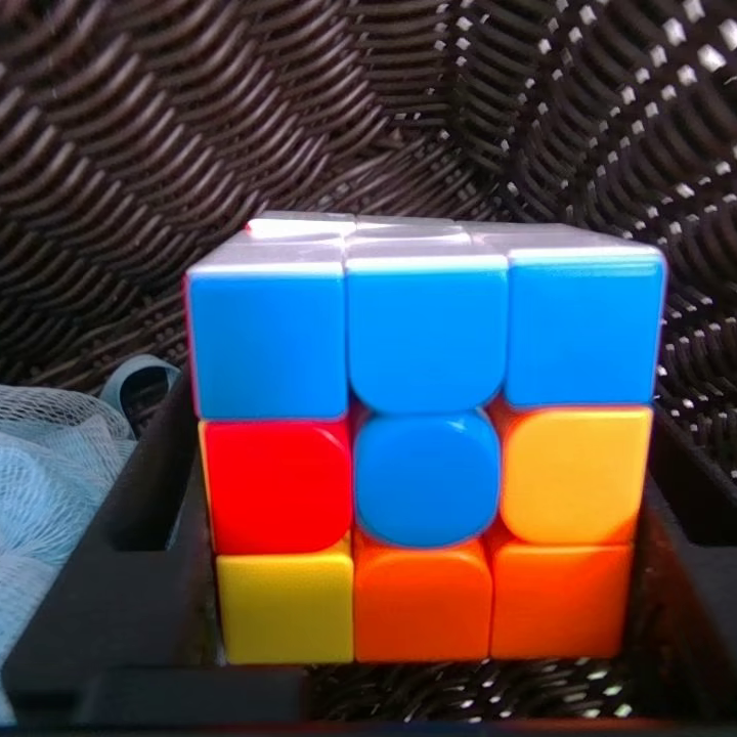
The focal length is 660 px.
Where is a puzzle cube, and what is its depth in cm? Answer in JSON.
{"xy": [423, 439], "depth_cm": 8.7}
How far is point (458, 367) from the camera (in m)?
0.084
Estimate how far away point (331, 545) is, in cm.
9.2
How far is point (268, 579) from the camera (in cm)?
9.3
